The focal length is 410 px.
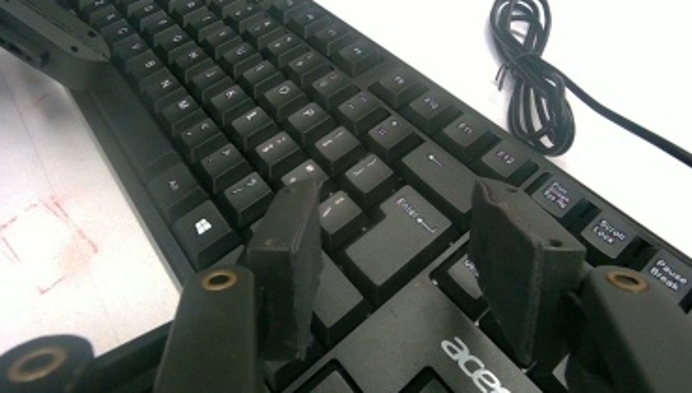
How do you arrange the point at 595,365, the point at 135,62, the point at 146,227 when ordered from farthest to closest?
the point at 135,62, the point at 146,227, the point at 595,365

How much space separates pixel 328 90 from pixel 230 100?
42 millimetres

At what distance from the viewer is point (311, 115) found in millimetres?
167

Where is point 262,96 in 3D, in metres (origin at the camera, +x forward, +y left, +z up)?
(0.176, 0.036, 0.043)

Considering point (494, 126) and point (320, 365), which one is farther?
point (494, 126)

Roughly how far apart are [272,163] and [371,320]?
2.70 inches

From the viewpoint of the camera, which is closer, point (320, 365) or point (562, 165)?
point (320, 365)

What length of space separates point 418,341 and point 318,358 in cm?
2.9

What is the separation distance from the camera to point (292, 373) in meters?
0.117

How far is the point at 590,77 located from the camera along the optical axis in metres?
0.200

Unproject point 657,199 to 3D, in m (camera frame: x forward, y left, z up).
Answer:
(0.157, -0.125, -0.001)

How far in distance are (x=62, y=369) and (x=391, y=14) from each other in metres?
0.236

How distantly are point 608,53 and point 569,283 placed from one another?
0.196m

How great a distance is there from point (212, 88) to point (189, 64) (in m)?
0.024

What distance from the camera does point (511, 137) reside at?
152 millimetres

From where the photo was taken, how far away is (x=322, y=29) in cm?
20.1

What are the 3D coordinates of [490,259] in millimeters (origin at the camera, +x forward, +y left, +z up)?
(86, -31, -13)

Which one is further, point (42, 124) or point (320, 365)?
point (42, 124)

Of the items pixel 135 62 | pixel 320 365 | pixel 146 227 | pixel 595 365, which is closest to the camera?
pixel 595 365

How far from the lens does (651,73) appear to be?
0.199 meters

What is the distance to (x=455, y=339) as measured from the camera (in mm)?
117

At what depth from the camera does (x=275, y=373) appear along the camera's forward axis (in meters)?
0.114

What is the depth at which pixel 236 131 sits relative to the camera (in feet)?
0.544
